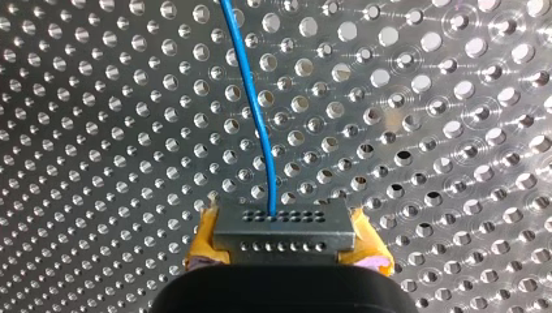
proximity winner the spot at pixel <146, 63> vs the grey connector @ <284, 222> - The grey connector @ <284, 222>.
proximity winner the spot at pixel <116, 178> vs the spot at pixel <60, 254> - The spot at pixel <116, 178>.
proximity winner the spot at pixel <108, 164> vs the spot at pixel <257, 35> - The spot at pixel <257, 35>.
